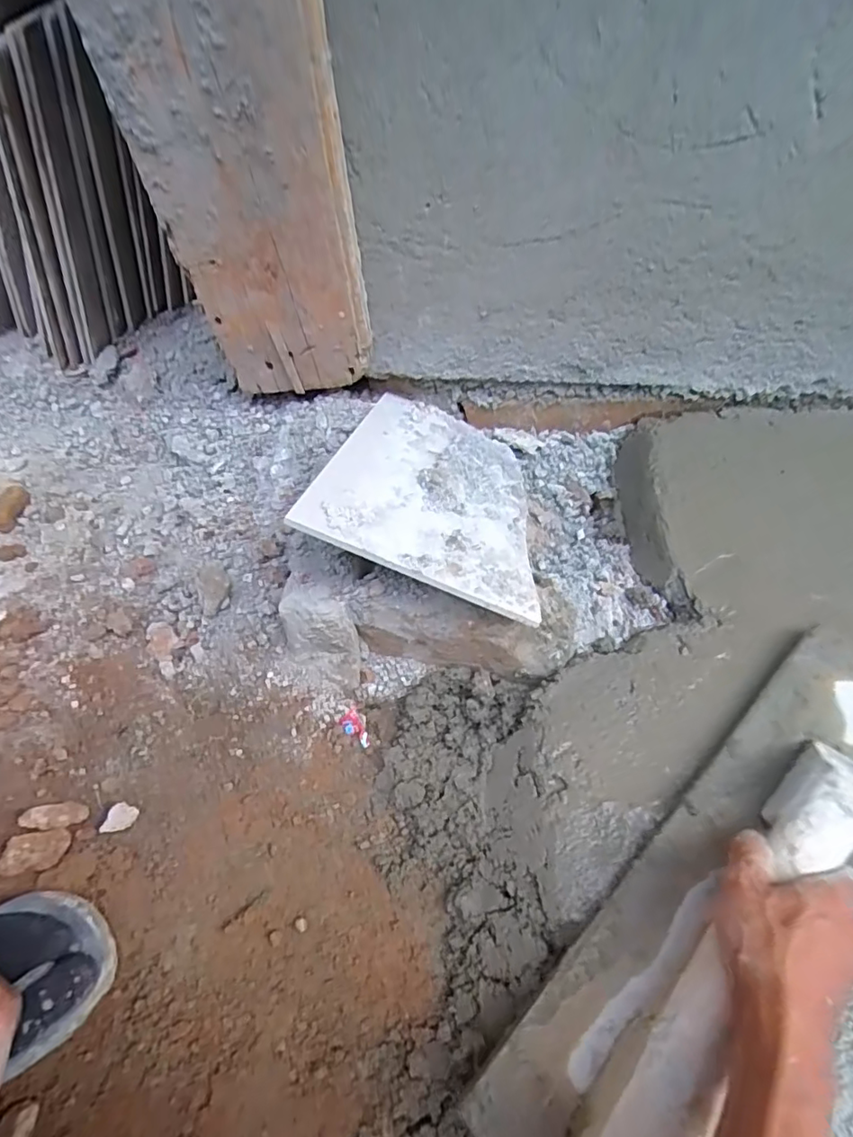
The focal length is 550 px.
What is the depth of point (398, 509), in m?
0.593
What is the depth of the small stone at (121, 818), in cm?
50.6
